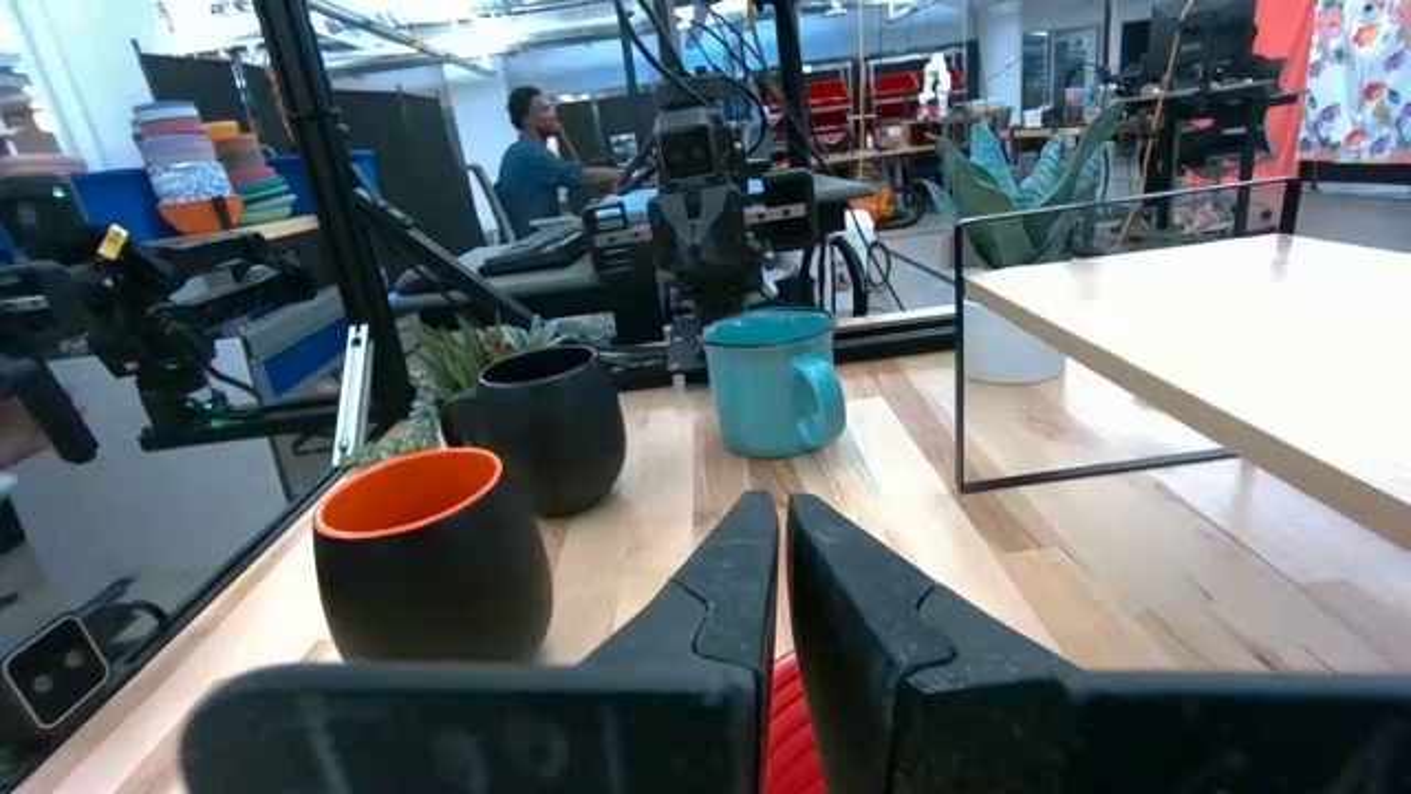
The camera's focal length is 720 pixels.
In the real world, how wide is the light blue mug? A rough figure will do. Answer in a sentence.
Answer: Width-wise, the light blue mug comes in at 10 cm.
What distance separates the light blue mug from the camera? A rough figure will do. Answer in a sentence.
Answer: From the lens, the light blue mug is about 54 cm away.
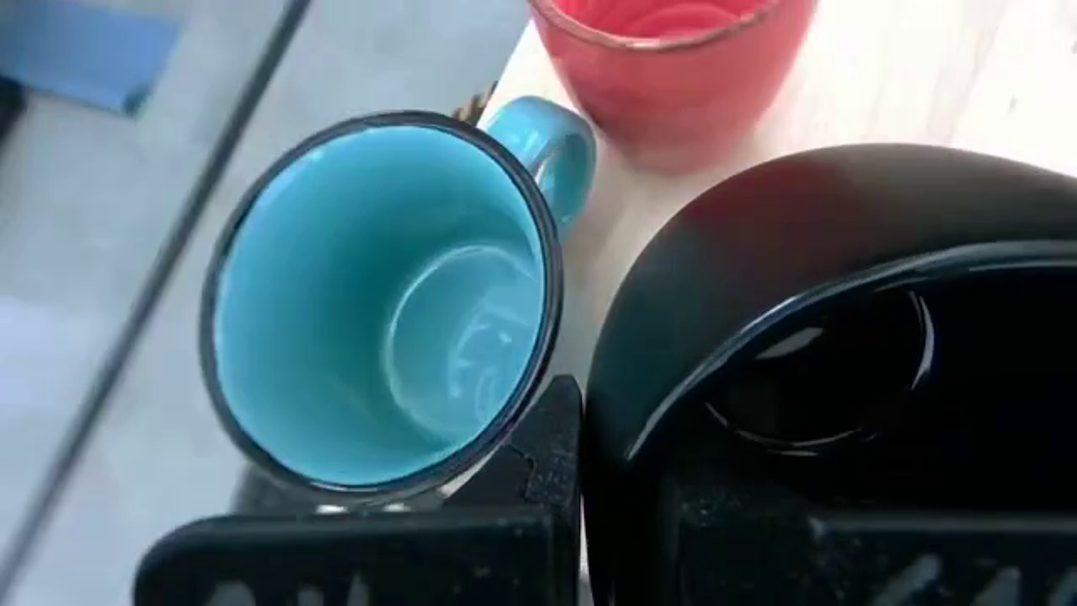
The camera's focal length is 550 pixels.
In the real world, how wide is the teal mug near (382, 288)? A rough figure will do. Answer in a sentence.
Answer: Width-wise, the teal mug near (382, 288) comes in at 11 cm.
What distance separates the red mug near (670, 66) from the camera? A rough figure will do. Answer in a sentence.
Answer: From the lens, the red mug near (670, 66) is about 16 cm away.
